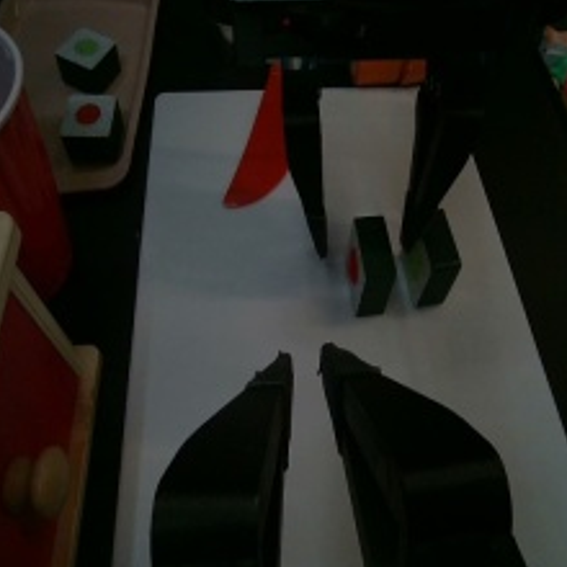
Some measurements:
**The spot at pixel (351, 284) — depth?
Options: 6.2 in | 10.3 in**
10.3 in

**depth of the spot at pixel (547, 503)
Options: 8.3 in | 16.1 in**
8.3 in

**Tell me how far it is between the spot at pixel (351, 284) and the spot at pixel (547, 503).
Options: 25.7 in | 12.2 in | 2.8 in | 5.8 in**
5.8 in

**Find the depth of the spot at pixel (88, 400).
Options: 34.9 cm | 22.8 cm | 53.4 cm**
22.8 cm

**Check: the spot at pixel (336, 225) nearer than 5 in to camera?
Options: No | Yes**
No

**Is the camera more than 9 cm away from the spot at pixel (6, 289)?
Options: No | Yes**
Yes

